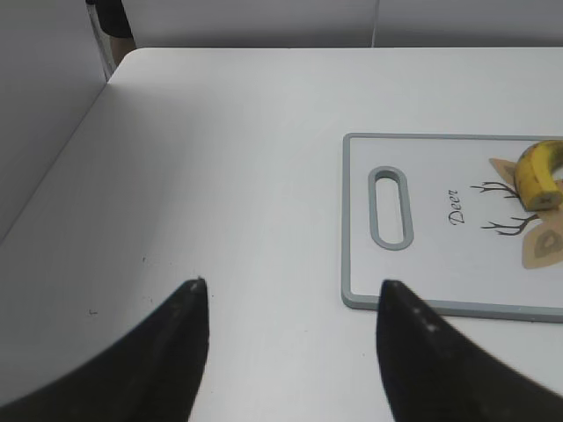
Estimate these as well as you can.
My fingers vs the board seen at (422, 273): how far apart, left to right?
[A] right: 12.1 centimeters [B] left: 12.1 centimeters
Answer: A
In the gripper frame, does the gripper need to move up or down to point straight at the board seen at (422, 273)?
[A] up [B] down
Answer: B
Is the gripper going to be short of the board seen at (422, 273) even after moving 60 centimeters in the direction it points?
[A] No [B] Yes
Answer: A
